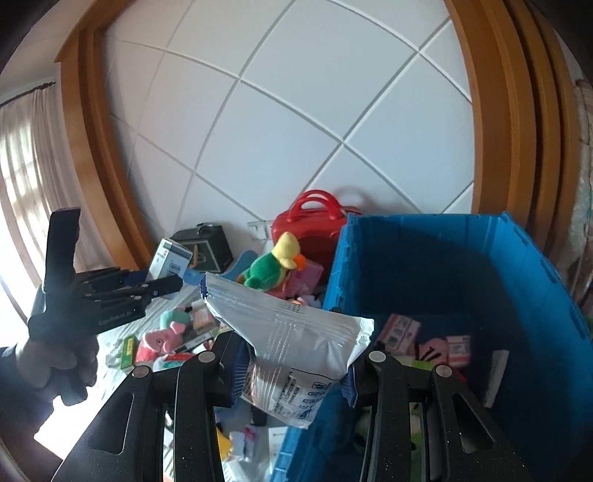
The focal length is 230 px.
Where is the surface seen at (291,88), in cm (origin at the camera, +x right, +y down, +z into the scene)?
(-0.4, -52.9, 59.4)

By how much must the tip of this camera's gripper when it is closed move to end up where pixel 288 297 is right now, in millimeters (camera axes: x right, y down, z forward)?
(-11, 87, 512)

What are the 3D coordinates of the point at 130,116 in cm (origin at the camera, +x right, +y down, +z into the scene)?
(-79.4, -66.8, 75.8)

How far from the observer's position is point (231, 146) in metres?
0.76

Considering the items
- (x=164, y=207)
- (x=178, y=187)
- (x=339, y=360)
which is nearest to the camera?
(x=339, y=360)

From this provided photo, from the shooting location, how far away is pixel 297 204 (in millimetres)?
682

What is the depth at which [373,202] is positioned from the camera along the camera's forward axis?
741 millimetres

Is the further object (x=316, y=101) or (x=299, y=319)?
(x=316, y=101)

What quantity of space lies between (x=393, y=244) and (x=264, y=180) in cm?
51.8

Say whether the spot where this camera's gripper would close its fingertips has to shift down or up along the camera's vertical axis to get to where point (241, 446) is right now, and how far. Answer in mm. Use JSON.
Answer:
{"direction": "down", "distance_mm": 370}

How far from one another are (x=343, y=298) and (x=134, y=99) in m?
1.21

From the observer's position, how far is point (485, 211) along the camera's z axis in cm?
51.6

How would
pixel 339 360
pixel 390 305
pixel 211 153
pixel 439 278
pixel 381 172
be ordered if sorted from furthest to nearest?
1. pixel 211 153
2. pixel 381 172
3. pixel 390 305
4. pixel 439 278
5. pixel 339 360

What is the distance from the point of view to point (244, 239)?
978mm

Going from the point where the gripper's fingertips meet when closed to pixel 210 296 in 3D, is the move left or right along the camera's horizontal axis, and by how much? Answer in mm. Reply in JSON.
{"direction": "left", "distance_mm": 36}

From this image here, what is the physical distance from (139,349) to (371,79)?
1129 millimetres

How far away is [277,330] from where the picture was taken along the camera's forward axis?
9.1 centimetres

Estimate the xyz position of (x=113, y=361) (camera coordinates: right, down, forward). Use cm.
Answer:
(-66.4, 40.1, 58.7)

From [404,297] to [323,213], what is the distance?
1.141 ft

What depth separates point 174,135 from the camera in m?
0.78

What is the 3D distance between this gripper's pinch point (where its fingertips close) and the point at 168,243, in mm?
175

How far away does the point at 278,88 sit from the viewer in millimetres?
603

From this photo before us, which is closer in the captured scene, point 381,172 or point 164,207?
point 381,172

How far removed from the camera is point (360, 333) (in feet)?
0.28

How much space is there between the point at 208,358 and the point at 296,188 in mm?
763

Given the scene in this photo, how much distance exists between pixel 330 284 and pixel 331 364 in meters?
0.26
